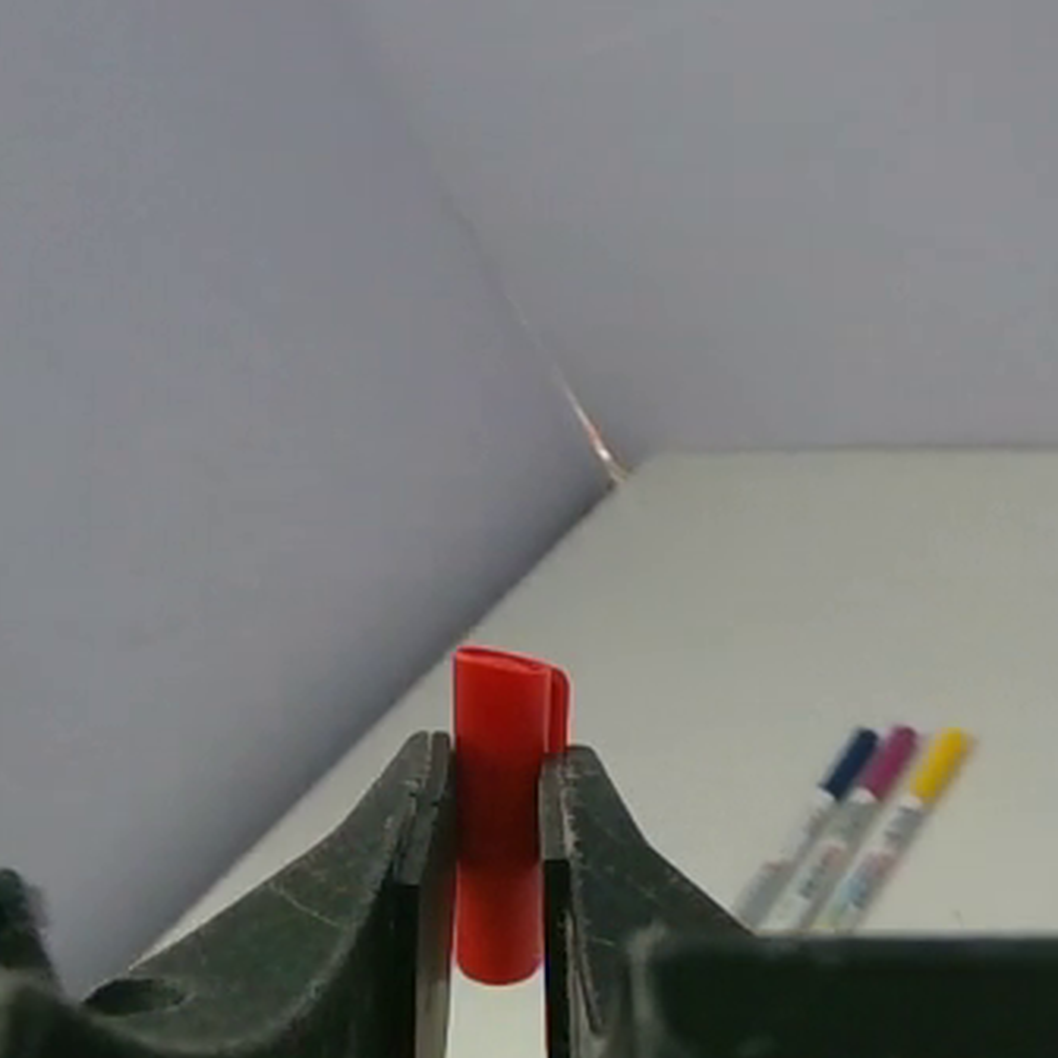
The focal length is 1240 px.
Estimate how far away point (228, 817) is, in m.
0.85
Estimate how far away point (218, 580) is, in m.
0.83
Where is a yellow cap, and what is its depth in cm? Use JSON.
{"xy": [949, 750], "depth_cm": 57.2}
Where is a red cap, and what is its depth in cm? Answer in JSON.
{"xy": [508, 697], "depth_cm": 13.9}
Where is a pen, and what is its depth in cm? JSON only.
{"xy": [773, 876], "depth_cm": 56.0}
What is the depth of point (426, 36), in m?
0.82
